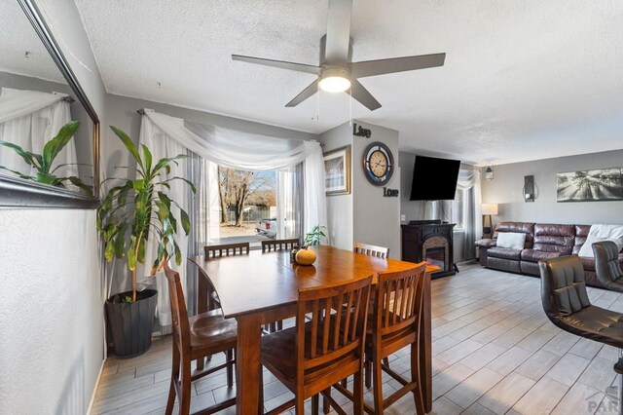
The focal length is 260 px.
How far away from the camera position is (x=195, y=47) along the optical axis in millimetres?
1902

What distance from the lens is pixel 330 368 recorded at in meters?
1.28

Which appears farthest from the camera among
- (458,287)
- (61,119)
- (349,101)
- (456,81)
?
(458,287)

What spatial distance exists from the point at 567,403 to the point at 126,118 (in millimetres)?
4417

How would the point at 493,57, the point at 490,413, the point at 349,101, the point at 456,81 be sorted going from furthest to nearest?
the point at 349,101 → the point at 456,81 → the point at 493,57 → the point at 490,413

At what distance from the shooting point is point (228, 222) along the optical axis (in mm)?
3562

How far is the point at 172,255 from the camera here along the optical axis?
2.62m

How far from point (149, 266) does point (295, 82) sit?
231cm

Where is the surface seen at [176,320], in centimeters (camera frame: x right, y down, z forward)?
(-77, 64, 148)

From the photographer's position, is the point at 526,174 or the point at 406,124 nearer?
the point at 406,124

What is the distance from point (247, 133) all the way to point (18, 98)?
263cm

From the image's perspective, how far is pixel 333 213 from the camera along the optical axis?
3.81 meters

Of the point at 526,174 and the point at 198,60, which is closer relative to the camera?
the point at 198,60

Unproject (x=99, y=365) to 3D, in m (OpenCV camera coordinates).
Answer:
(-1.69, 1.27, 2.08)

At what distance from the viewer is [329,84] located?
5.71 feet

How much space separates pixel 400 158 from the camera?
5.36 m

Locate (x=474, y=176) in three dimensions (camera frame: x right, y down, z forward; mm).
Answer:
(4105, -772, 6535)

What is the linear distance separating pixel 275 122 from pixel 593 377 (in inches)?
156

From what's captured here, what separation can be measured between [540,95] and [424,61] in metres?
2.07

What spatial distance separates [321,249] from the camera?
9.15 ft

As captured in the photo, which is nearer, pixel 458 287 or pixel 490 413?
pixel 490 413

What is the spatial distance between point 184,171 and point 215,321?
185 centimetres

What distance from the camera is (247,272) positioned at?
181 cm
